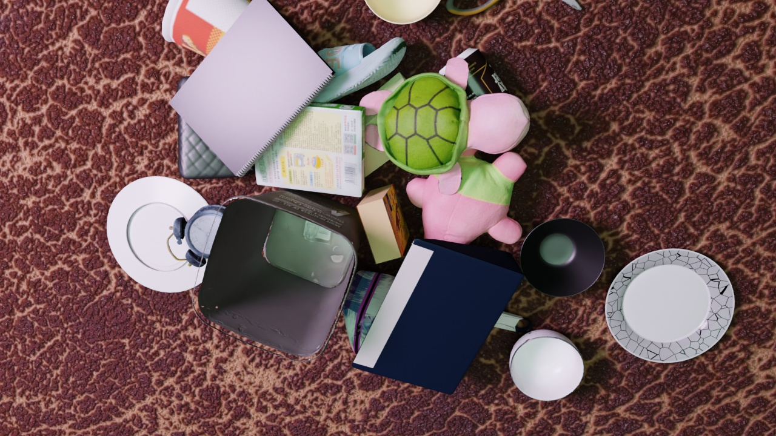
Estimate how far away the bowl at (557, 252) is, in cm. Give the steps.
Edges: (519, 258), (605, 258)
Physical size ≈ 13.3 cm
Size in the image = 605 − 519 = 86 px
Focal length ≈ 560 px
Distance = focal length × physical size / size in the image = 560 × 13.3 / 86 = 86.6 cm
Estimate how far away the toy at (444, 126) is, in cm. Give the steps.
Edges: (360, 103), (529, 126)
Physical size ≈ 23.3 cm
Size in the image = √((529 − 360)² + (126 − 103)²) = 171 px
Distance = focal length × physical size / size in the image = 560 × 23.3 / 171 = 76.3 cm
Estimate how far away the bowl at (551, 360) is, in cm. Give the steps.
Edges: (509, 364), (584, 365)
Physical size ≈ 12.1 cm
Size in the image = √((584 − 509)² + (365 − 364)²) = 75 px
Distance = focal length × physical size / size in the image = 560 × 12.1 / 75 = 90.3 cm
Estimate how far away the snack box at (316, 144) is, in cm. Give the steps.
Edges: (254, 165), (364, 165)
Physical size ≈ 16.0 cm
Size in the image = 364 − 254 = 110 px
Distance = focal length × physical size / size in the image = 560 × 16.0 / 110 = 81.5 cm
